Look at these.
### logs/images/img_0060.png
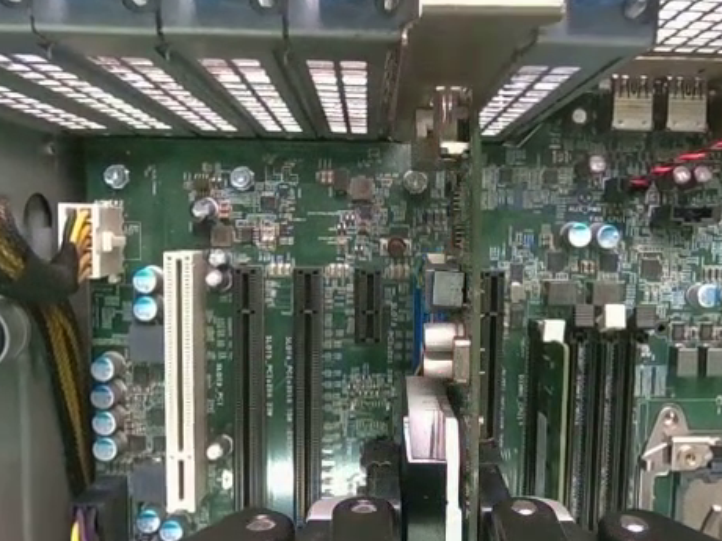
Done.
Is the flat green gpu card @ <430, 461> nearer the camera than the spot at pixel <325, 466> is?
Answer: Yep
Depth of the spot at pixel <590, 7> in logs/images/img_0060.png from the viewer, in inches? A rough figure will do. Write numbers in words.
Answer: Four inches
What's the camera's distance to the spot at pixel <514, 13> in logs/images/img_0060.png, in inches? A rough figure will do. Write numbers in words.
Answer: Four inches
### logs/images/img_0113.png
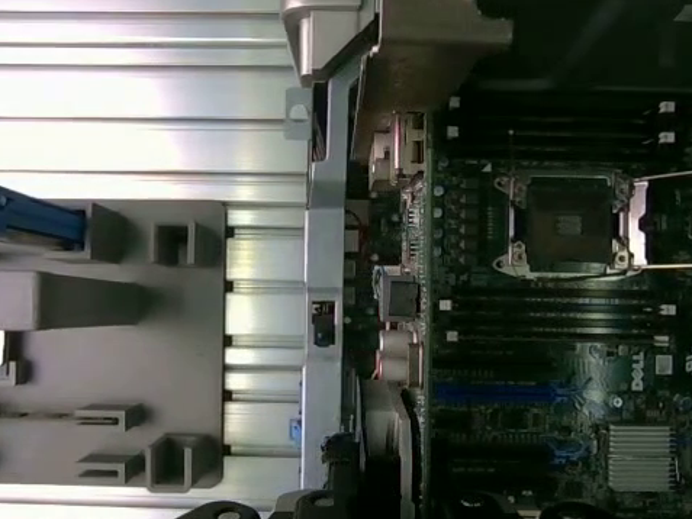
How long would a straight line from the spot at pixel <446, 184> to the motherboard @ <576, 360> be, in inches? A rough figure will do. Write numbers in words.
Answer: Six inches
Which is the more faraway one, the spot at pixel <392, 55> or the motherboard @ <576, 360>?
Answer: The motherboard @ <576, 360>
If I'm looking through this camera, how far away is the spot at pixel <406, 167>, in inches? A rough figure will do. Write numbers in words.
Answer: Six inches
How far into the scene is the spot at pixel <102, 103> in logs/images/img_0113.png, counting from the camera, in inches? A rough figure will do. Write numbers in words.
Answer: Seventeen inches
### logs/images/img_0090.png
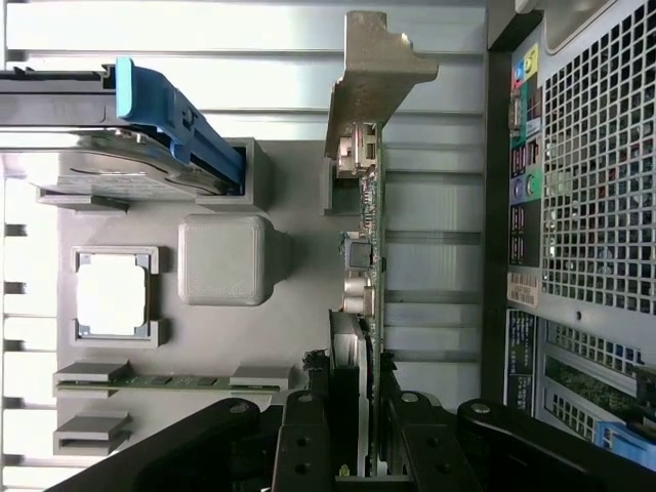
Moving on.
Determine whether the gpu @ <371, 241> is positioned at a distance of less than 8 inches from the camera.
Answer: Yep
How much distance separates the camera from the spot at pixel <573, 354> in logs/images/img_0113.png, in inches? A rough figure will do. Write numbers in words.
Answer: Fifteen inches
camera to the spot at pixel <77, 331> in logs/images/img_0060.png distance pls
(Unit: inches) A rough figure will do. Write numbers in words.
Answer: Eight inches
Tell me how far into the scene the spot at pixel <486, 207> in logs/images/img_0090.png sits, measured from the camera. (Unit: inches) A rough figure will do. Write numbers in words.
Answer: Ten inches
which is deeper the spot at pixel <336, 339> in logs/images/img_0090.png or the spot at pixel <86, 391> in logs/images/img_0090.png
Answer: The spot at pixel <86, 391> in logs/images/img_0090.png
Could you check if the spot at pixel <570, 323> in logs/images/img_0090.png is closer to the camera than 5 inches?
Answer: Nope
